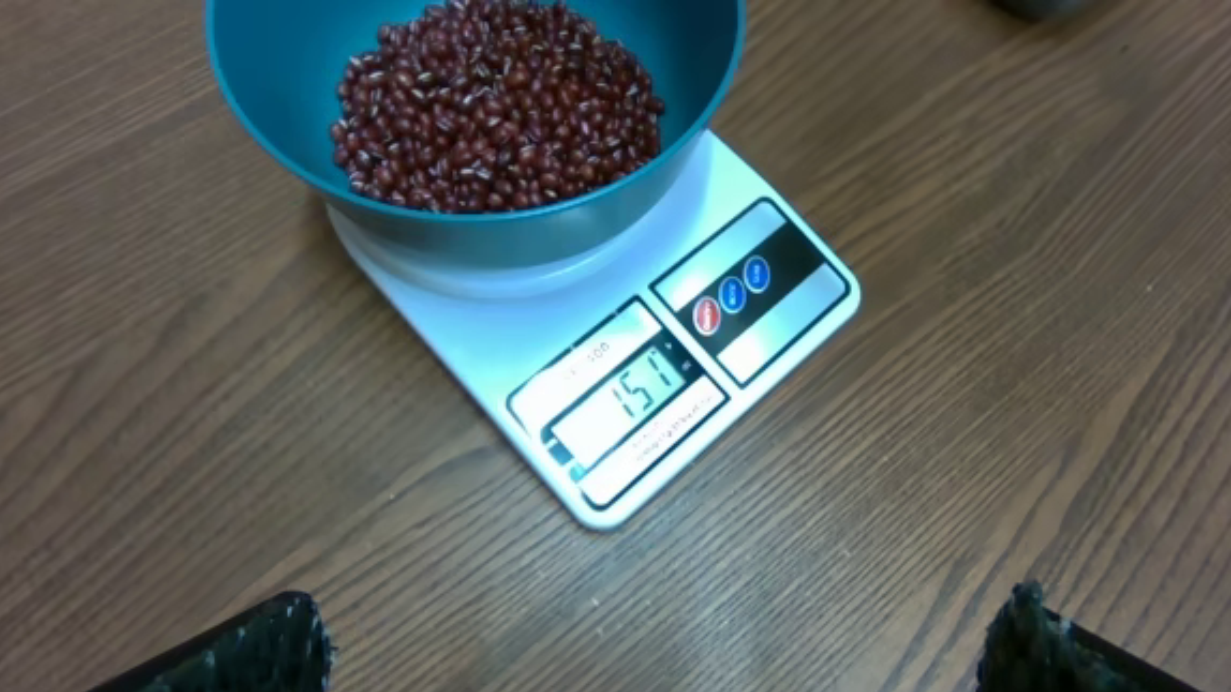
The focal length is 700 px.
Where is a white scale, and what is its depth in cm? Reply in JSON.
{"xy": [614, 350], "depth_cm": 27.0}
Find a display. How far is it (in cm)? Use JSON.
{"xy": [644, 384], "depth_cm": 26.9}
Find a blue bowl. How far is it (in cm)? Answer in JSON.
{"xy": [282, 41], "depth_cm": 24.0}
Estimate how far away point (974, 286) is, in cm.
31.4
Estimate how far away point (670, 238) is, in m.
0.286
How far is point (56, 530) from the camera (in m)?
0.253
